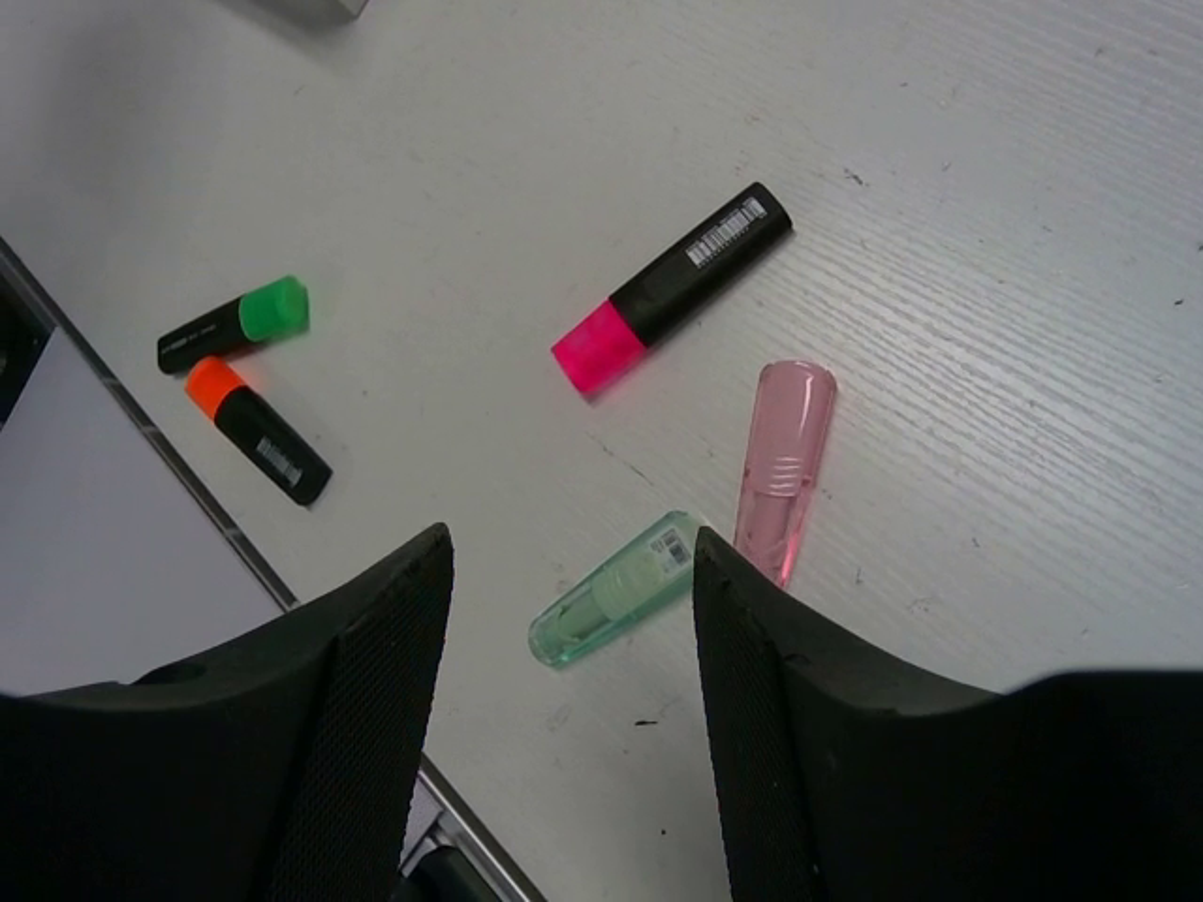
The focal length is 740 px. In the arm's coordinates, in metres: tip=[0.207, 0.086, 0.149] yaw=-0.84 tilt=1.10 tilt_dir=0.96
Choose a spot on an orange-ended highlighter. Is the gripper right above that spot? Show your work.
Orange-ended highlighter: pixel (249, 421)
Where the gripper would land: (735, 563)
Gap right in the image: about -0.242 m
Gap up in the image: about 0.072 m
Image right, in the arm's axes = (cos(yaw), sin(yaw)) = (cos(-0.84), sin(-0.84)) = (0.667, -0.745)
Image up, in the arm's axes = (-sin(yaw), cos(yaw)) = (0.745, 0.667)
Move = gap right * image right + gap up * image up = -0.242 * (0.667, -0.745) + 0.072 * (0.745, 0.667) = (-0.108, 0.228) m
Goal = tip + move = (0.207, 0.086) + (-0.108, 0.228) = (0.099, 0.314) m
Length of the move = sqrt((-0.108)^2 + 0.228^2) = 0.252 m
Lined up (within 0.02 m)? 0.252 >= 0.02, so no
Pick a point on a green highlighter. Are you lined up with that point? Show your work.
Green highlighter: pixel (649, 574)
Where the gripper would land: (735, 563)
Gap right in the image: about -0.029 m
Gap up in the image: about -0.004 m
Image right, in the arm's axes = (cos(yaw), sin(yaw)) = (cos(-0.84), sin(-0.84)) = (0.667, -0.745)
Image up, in the arm's axes = (-sin(yaw), cos(yaw)) = (0.745, 0.667)
Move = gap right * image right + gap up * image up = -0.029 * (0.667, -0.745) + (-0.004) * (0.745, 0.667) = (-0.022, 0.019) m
Goal = tip + move = (0.207, 0.086) + (-0.022, 0.019) = (0.185, 0.105) m
Length of the move = sqrt((-0.022)^2 + 0.019^2) = 0.029 m
Lined up (within 0.02 m)? 0.029 >= 0.02, so no
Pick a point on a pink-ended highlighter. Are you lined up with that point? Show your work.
Pink-ended highlighter: pixel (796, 395)
Where the gripper would land: (735, 563)
Gap right in the image: about 0.027 m
Gap up in the image: about 0.057 m
Image right, in the arm's axes = (cos(yaw), sin(yaw)) = (cos(-0.84), sin(-0.84)) = (0.667, -0.745)
Image up, in the arm's axes = (-sin(yaw), cos(yaw)) = (0.745, 0.667)
Move = gap right * image right + gap up * image up = 0.027 * (0.667, -0.745) + 0.057 * (0.745, 0.667) = (0.060, 0.018) m
Goal = tip + move = (0.207, 0.086) + (0.060, 0.018) = (0.267, 0.104) m
Length of the move = sqrt(0.060^2 + 0.018^2) = 0.063 m
Lined up (within 0.02 m)? 0.063 >= 0.02, so no
